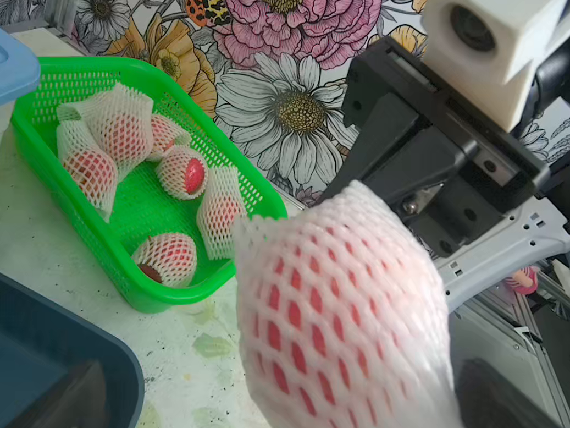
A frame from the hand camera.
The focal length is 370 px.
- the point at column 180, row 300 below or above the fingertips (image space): above
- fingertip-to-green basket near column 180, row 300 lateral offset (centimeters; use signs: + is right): -10.5
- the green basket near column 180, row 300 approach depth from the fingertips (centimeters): 21.5
